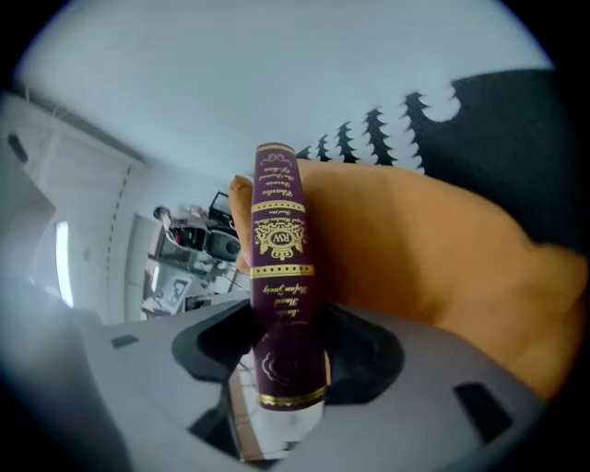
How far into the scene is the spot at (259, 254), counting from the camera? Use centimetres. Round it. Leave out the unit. 9
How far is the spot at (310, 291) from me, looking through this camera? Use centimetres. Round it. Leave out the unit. 9
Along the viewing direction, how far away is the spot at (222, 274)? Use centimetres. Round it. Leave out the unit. 224
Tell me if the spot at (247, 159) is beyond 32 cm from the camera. yes
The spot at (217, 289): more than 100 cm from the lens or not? yes
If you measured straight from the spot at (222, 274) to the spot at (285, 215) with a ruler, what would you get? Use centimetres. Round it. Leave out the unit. 251
